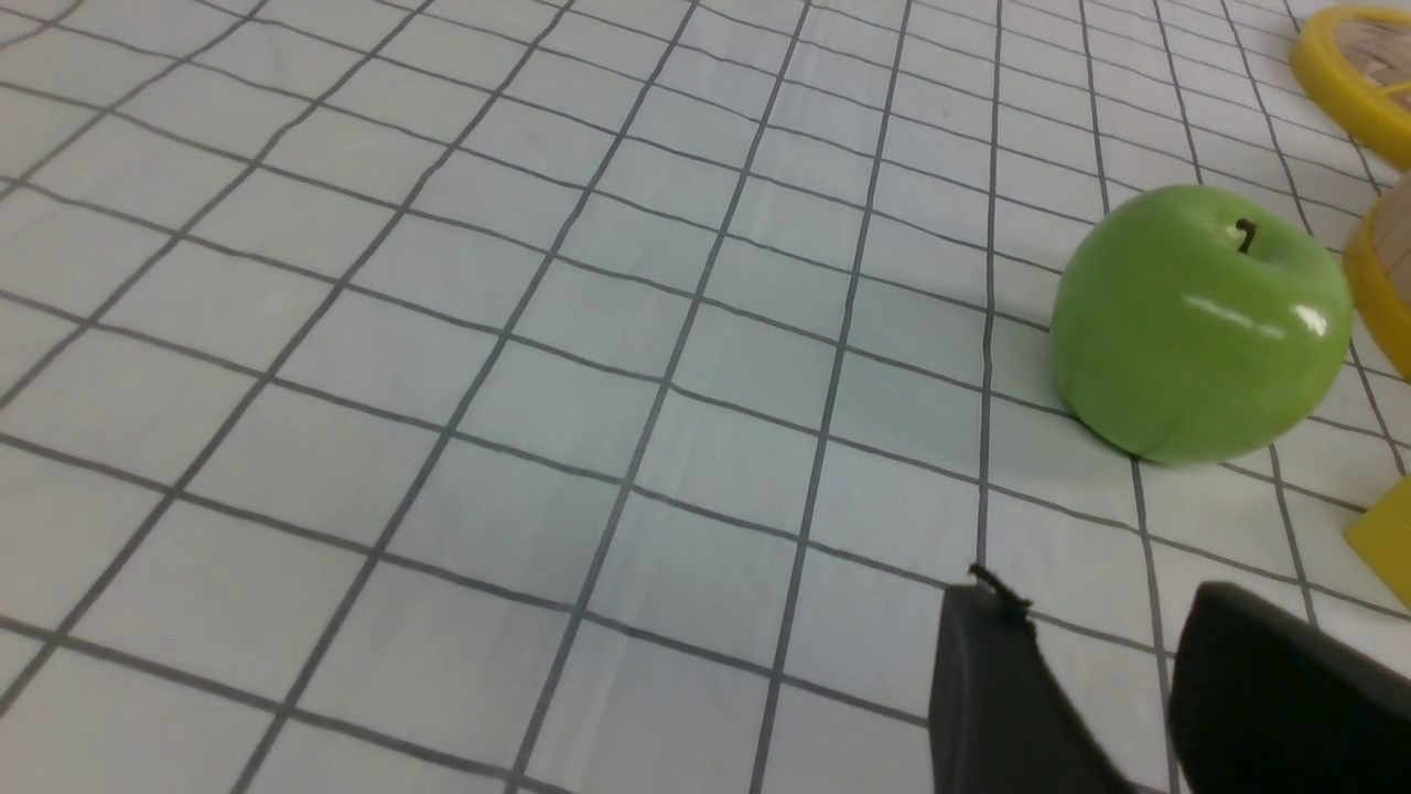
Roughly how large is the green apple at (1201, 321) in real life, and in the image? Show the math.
Real span ≈ 7.7 cm
Opposite edges: (1130, 452), (1262, 210)
Span in pixels = √((1262 − 1130)² + (452 − 210)²) = 276 px
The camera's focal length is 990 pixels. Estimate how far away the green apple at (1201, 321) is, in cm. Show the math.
Depth = focal length × real span ÷ span in pixels = 990 × 7.7 ÷ 276 = 27.6 cm
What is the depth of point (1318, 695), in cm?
9.3
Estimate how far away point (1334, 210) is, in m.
0.452
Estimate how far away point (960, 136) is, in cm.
42.5
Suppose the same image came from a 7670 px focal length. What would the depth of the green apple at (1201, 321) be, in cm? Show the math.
Depth = focal length × real span ÷ span in pixels = 7670 × 7.7 ÷ 276 = 214.0 cm
